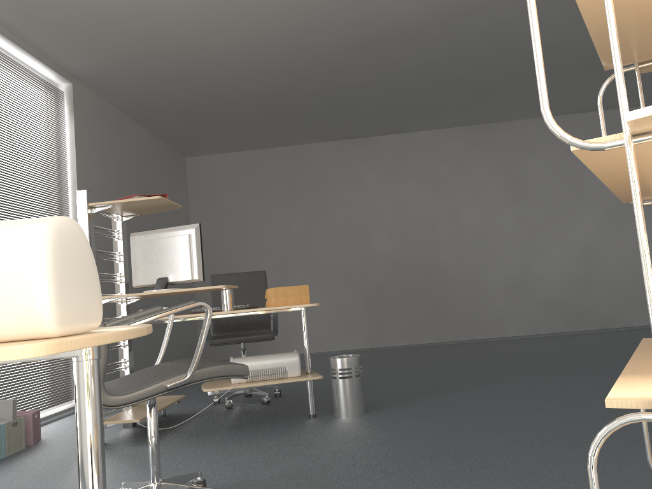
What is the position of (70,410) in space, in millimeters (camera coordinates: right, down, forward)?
(-2104, 1365, 4647)

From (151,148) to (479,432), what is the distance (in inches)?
216

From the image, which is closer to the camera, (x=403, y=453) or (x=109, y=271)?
(x=403, y=453)

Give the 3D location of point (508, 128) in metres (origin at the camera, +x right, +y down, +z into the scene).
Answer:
(2.55, -1.62, 7.89)

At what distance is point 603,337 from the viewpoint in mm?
6756

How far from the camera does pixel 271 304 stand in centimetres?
349

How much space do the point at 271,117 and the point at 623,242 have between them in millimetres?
4958

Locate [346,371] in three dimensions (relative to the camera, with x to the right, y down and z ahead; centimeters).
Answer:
(13, 81, 359)

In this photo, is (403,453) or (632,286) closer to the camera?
(403,453)

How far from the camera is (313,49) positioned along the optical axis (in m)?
5.08

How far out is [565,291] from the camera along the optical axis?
762 cm

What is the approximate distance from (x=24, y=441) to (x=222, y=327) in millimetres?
1650

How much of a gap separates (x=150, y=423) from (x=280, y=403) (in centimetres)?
220

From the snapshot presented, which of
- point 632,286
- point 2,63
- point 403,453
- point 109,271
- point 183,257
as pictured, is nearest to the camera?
point 403,453

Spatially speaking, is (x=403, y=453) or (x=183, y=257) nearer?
(x=403, y=453)

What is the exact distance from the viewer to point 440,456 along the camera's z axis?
8.38ft

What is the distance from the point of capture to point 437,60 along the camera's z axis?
557 centimetres

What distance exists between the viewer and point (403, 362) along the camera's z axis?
6.08 m

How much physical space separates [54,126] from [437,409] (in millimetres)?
3977

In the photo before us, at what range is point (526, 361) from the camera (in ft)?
17.5

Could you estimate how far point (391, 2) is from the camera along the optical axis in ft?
14.4

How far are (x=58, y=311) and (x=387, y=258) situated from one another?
287 inches

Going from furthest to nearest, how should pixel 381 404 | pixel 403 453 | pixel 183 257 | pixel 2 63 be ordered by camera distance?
pixel 2 63 > pixel 381 404 > pixel 183 257 > pixel 403 453
